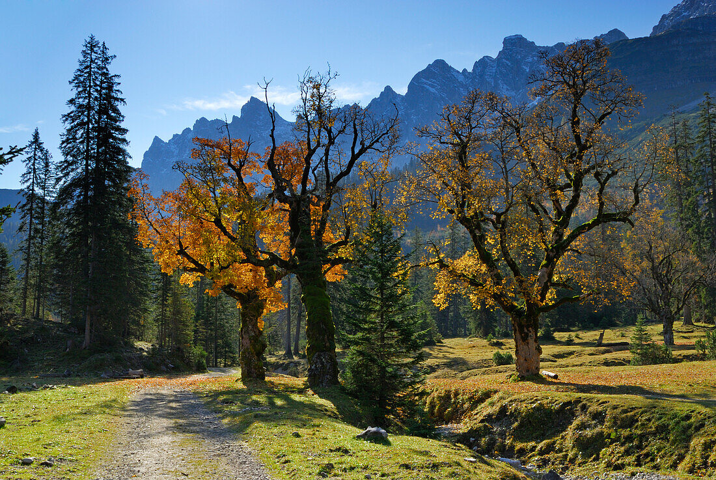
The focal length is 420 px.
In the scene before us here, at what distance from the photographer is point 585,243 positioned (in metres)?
22.4

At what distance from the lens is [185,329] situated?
174ft

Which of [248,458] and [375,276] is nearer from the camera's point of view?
[248,458]

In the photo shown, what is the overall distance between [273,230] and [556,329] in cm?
5163

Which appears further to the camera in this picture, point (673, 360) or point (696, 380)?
point (673, 360)

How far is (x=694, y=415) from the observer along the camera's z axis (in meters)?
12.2

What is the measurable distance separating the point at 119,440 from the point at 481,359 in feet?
98.8

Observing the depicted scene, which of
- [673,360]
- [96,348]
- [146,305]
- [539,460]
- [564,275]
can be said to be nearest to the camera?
[539,460]

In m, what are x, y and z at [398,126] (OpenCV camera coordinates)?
(2.35, -6.65, 24.56)

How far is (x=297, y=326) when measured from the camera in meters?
58.8

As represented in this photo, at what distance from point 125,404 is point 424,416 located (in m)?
12.1

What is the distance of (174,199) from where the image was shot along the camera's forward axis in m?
23.3

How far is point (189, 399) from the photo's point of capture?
63.4 feet

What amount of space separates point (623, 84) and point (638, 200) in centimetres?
581

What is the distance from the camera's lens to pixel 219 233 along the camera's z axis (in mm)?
24344

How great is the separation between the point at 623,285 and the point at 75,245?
40.2 metres

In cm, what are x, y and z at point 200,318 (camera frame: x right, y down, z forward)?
(-2273, 1130, 6047)

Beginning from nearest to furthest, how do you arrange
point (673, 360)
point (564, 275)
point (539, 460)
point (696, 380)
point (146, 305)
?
1. point (539, 460)
2. point (696, 380)
3. point (564, 275)
4. point (673, 360)
5. point (146, 305)

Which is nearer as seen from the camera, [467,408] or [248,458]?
[248,458]

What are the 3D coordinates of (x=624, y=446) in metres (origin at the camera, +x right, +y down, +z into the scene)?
(8.15, 6.31, 12.79)

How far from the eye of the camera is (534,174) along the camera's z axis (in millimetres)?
21172

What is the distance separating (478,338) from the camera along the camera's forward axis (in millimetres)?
57938

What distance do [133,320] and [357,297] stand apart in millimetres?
40010
